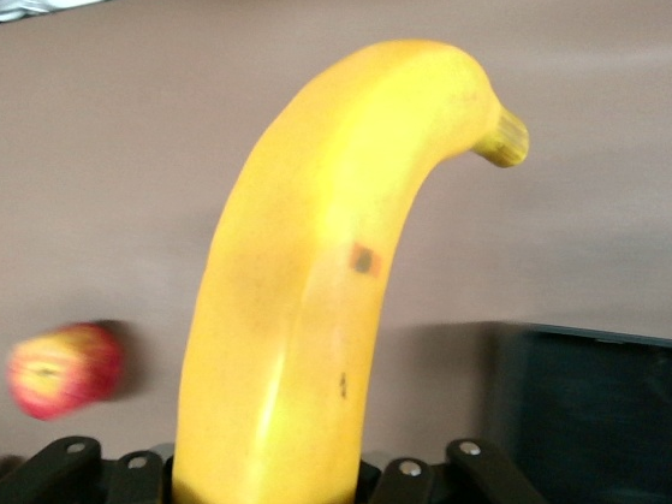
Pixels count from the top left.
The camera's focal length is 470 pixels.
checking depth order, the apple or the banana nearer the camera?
The banana
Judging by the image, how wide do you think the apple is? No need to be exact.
60 mm
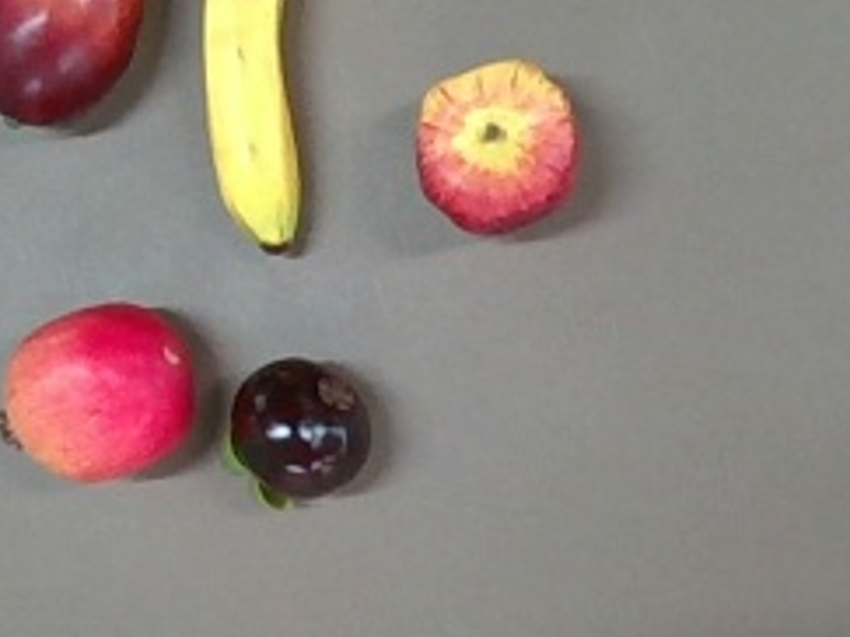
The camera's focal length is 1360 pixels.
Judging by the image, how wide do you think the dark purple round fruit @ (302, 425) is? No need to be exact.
59 mm
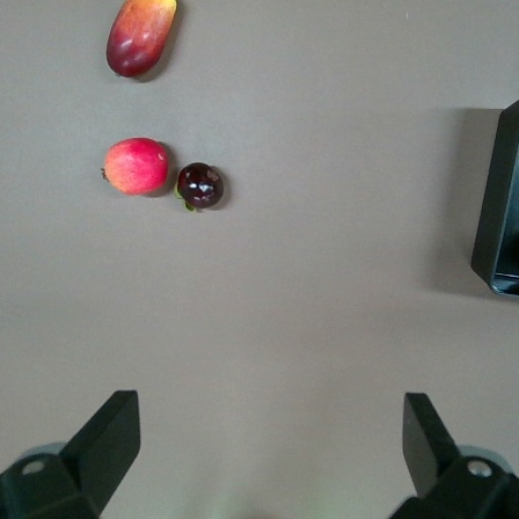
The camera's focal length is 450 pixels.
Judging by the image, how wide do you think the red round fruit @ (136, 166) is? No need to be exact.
81 mm
